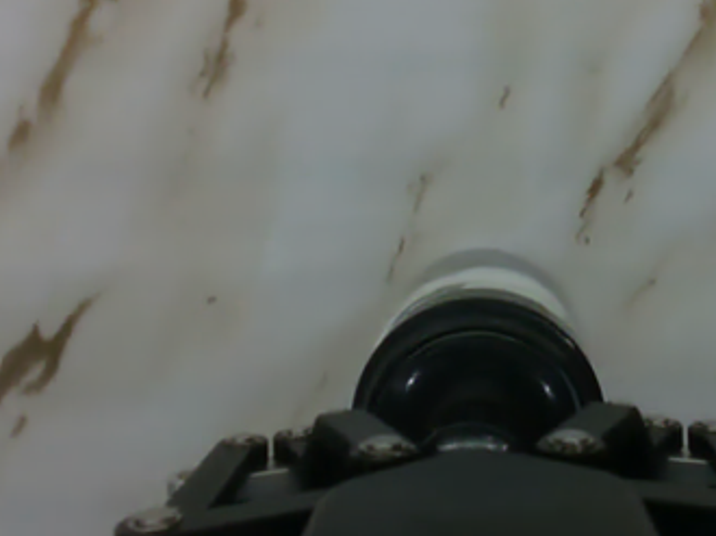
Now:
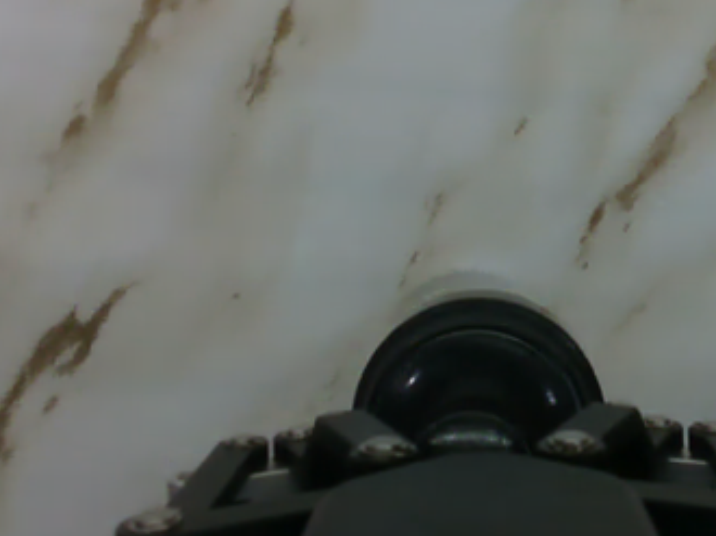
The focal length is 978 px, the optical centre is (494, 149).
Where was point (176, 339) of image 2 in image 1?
[148, 355]
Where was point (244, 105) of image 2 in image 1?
[200, 95]
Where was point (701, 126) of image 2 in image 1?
[698, 80]
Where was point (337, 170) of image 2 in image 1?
[307, 158]
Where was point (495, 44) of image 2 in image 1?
[467, 8]
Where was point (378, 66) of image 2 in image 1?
[342, 42]
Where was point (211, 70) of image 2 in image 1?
[161, 61]
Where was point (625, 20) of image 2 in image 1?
out of view
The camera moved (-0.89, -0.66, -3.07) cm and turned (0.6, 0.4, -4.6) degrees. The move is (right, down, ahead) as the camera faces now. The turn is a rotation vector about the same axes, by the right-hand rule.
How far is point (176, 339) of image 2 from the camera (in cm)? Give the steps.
Match in image 1: (148, 355)
Lens distortion: small
Corrected for the turn = (148, 355) rotated by (-0.6, -0.4, 4.6) degrees = (124, 337)
Parallax in x = 124 − 176 = -52 px
Pixels from centre = 124 − 494 = -370 px
Depth = (focal length × move right − pixels from centre × move ahead) ÷ parallax = (978 × (-0.89) − (-370) × (-3.07)) ÷ (-52) = (-870.42 − 1135.9) ÷ (-52) = -2006.32 ÷ (-52) = 38.6 cm
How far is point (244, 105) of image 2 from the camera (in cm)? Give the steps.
Match in image 1: (200, 95)
Lens distortion: small
Corrected for the turn = (200, 95) rotated by (-0.6, -0.4, 4.6) degrees = (198, 81)
Parallax in x = 198 − 244 = -46 px
Pixels from centre = 198 − 494 = -296 px
Depth = (focal length × move right − pixels from centre × move ahead) ÷ parallax = (978 × (-0.89) − (-296) × (-3.07)) ÷ (-46) = (-870.42 − 908.72) ÷ (-46) = -1779.14 ÷ (-46) = 38.7 cm
